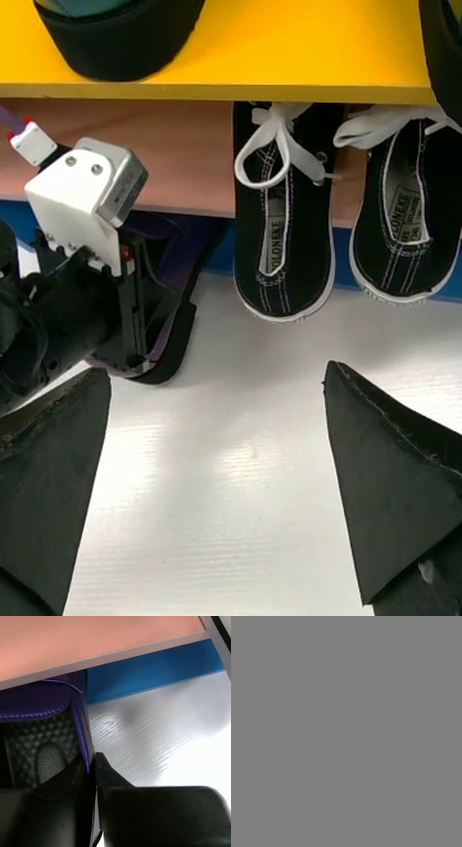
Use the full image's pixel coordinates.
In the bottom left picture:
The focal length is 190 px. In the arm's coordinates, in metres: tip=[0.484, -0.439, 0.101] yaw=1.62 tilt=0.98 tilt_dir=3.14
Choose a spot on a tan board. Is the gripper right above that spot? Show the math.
Tan board: pixel (64, 640)
Where the gripper would land: (89, 753)
Offset right in the picture: about -0.014 m
Offset up in the picture: about 0.052 m
Picture right, in the arm's axes = (cos(yaw), sin(yaw)) = (cos(1.62), sin(1.62)) = (-0.049, 0.999)
Picture up, in the arm's axes = (-sin(yaw), cos(yaw)) = (-0.999, -0.049)
Move = offset right * picture right + offset up * picture up = -0.014 * (-0.049, 0.999) + 0.052 * (-0.999, -0.049) = (-0.051, -0.017) m
Goal = tip + move = (0.484, -0.439) + (-0.051, -0.017) = (0.433, -0.456) m
Distance to move = sqrt((-0.051)^2 + (-0.017)^2) = 0.054 m
Lined up (within 0.02 m)? 0.054 >= 0.02, so no
